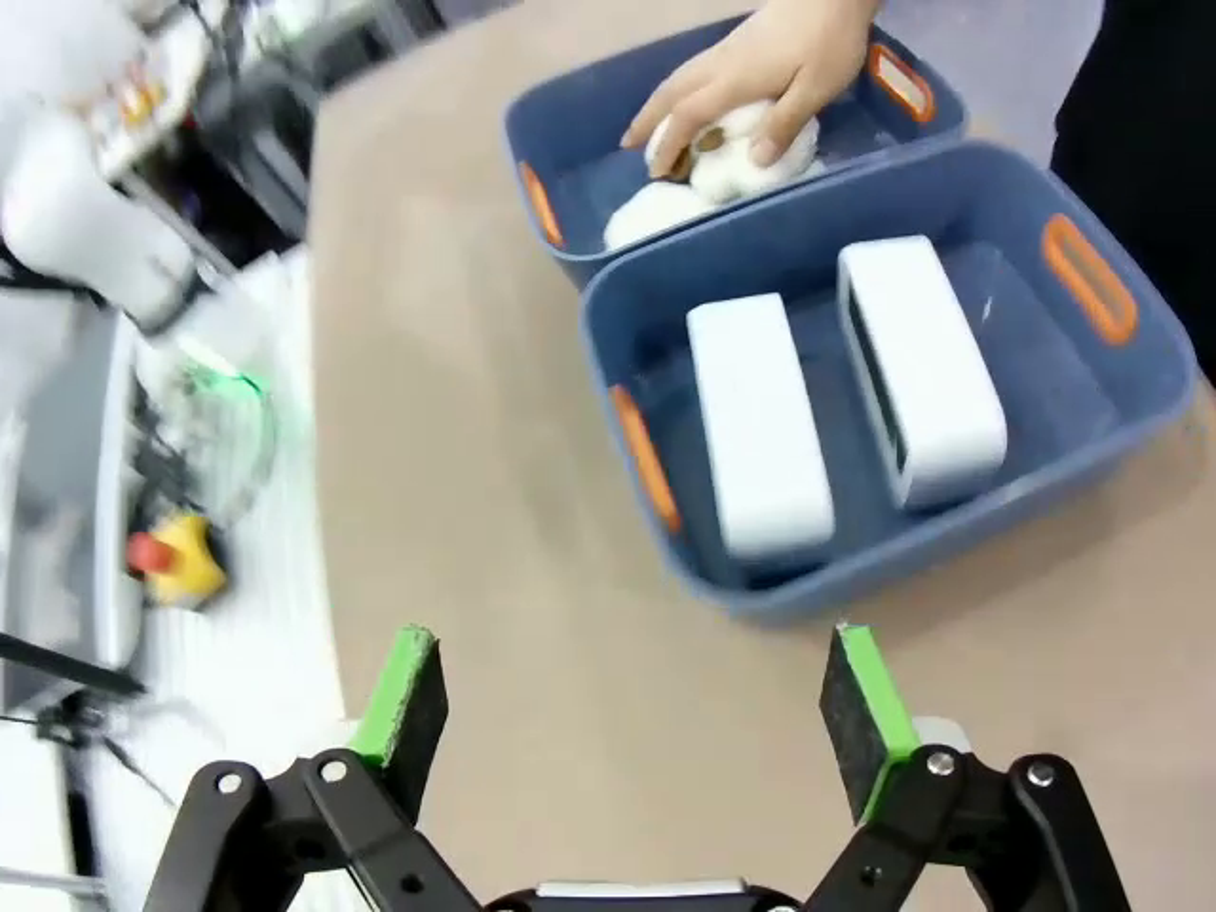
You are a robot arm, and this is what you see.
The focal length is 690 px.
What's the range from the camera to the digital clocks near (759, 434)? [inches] ~11.8 in
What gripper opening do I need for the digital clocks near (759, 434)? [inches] ~2.0 in
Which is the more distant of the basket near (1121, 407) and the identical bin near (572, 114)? the identical bin
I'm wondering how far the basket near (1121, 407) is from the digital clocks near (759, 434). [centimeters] ~22.5 cm
